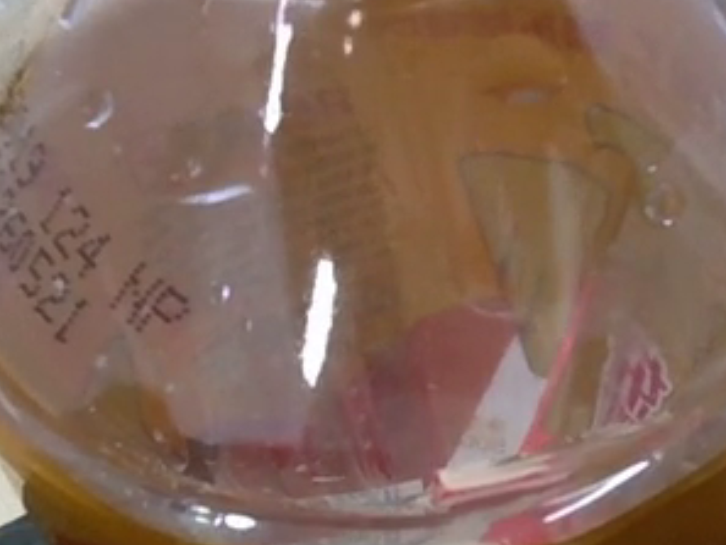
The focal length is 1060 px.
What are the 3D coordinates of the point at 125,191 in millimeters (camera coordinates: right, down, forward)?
(-15, -5, 69)

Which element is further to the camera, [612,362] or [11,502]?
[11,502]

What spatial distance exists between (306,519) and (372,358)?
10mm

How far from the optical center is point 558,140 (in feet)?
0.22

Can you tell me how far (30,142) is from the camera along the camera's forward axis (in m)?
0.07

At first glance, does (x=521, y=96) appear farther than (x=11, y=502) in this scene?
No

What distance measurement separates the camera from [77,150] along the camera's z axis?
71 millimetres

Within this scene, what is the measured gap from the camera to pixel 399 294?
0.07 meters

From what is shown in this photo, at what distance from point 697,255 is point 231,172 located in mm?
31

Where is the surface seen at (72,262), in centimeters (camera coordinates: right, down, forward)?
(-1.8, -0.1, 6.9)

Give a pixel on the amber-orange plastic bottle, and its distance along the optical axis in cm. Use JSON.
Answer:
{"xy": [372, 255], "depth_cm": 6.6}

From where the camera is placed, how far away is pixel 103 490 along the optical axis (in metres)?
0.07

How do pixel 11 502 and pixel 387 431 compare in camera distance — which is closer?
pixel 387 431

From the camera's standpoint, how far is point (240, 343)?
2.60 inches

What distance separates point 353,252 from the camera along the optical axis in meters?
0.07

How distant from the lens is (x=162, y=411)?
0.07 m
